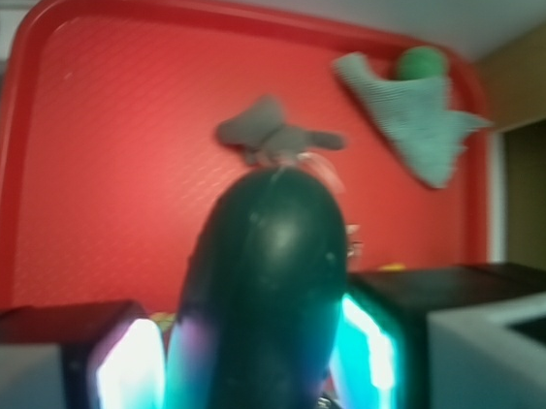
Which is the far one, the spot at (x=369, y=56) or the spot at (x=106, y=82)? The spot at (x=369, y=56).
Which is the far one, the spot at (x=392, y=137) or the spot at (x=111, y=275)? The spot at (x=392, y=137).
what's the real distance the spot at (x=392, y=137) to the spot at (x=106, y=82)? 243 millimetres.
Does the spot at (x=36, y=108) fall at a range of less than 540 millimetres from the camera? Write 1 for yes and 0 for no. 1
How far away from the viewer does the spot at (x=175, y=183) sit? 243 millimetres.
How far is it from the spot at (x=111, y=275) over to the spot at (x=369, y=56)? 290 millimetres.
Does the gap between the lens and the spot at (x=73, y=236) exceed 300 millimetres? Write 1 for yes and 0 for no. 0
